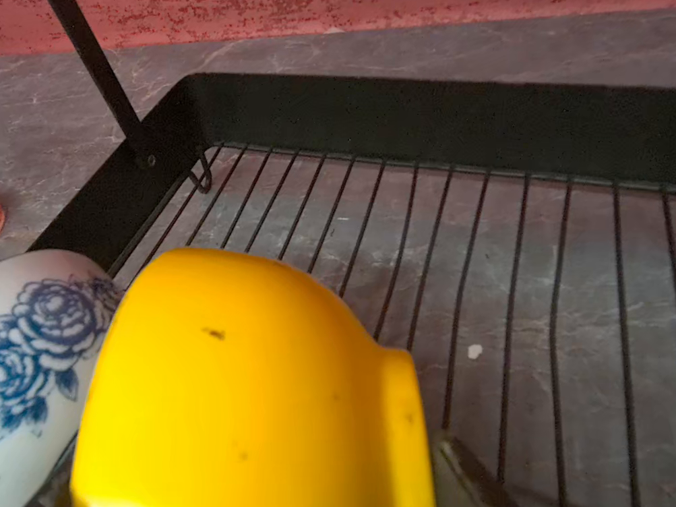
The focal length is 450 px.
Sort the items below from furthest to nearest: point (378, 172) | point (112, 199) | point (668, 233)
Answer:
point (378, 172)
point (668, 233)
point (112, 199)

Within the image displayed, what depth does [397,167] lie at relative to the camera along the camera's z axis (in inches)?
11.20

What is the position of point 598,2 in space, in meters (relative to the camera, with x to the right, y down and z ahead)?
(0.201, -0.187, 0.389)

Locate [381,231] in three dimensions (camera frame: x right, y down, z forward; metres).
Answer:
(0.023, -0.012, 0.267)

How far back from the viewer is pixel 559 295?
0.23 m

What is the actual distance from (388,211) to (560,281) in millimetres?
91

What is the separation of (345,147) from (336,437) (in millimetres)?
206

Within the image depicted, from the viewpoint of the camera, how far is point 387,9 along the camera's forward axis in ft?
1.36

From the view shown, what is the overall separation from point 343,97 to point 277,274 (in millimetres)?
167

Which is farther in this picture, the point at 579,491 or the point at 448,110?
the point at 448,110

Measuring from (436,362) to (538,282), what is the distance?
6.5 cm

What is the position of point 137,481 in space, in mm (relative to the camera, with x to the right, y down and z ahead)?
(-34, 35, 73)

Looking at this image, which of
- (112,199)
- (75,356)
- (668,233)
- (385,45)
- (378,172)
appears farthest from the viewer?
(385,45)

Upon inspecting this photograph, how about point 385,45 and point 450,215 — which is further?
point 385,45

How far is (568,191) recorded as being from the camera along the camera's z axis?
0.27 meters

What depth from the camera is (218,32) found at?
0.45 meters

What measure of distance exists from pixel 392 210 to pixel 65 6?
0.632 ft

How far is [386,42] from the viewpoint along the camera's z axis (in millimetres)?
420

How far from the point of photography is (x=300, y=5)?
422mm

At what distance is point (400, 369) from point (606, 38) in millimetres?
370

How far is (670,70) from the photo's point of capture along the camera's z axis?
33.6 cm

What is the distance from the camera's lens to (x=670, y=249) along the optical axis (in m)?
0.24

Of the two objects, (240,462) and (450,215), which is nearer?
(240,462)
